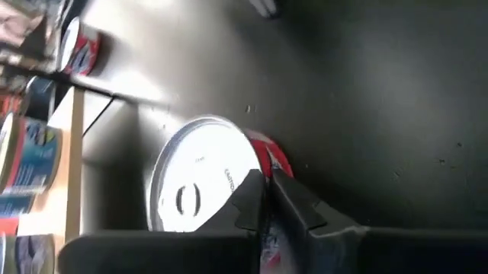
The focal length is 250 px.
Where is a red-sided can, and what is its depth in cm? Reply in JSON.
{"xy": [80, 45], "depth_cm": 31.7}
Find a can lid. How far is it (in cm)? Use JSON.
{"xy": [207, 159], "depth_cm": 12.0}
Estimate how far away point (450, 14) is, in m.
0.08
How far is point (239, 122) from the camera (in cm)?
13.5
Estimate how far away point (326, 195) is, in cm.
10.1
